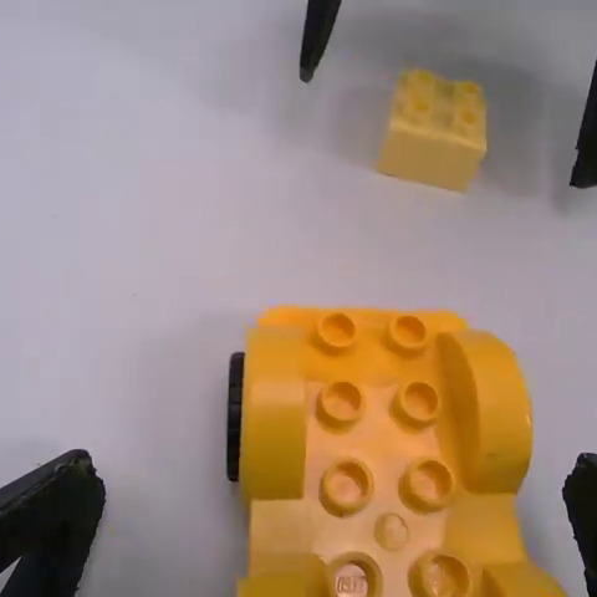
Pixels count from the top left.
Q: If I want the fingers aimed exactly at the yellow block seen at (435, 139), how do I shift them without going forward, in centimeters? Answer in a sentence.
A: The end effector points straight at the yellow block seen at (435, 139) after shifting 3.4 cm to the right and 5.1 cm up.
Q: Still short of the yellow block seen at (435, 139) after the jaws advance 12 cm straight ahead?
A: Nope
